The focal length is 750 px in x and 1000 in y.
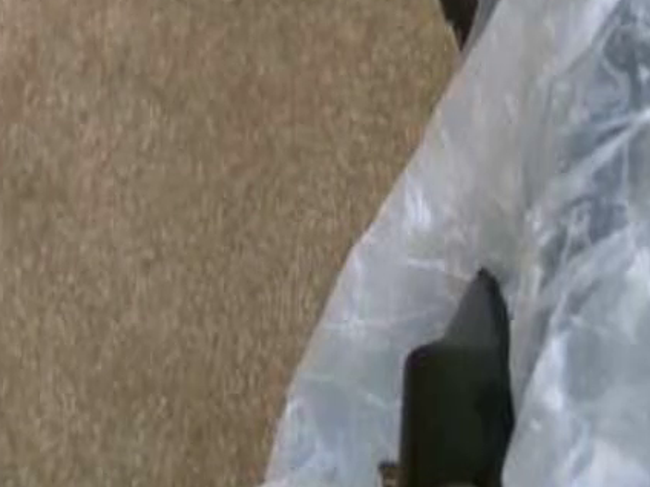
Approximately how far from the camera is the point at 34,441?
34.7cm

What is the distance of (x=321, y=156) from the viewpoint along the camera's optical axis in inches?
15.47

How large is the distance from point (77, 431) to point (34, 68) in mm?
143

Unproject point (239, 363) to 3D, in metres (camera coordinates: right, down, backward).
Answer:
(-0.038, 0.043, -0.358)

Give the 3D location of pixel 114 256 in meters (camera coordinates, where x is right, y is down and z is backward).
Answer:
(-0.098, 0.006, -0.374)

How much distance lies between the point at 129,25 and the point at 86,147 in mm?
56

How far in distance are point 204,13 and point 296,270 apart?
0.387 feet

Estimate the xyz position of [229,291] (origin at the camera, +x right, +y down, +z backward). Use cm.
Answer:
(-4.4, 1.8, -36.9)

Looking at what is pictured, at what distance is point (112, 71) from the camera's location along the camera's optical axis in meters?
0.403

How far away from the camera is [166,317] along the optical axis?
1.195ft

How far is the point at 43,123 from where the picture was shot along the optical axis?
15.52 inches

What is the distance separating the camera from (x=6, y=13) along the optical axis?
412 mm

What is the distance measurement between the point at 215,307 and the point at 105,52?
11.8 cm

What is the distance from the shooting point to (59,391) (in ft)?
1.159

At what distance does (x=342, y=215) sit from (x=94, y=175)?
120 mm

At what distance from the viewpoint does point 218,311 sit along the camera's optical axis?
1.200 ft

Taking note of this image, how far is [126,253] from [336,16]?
5.73 inches

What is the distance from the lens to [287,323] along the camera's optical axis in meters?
0.366
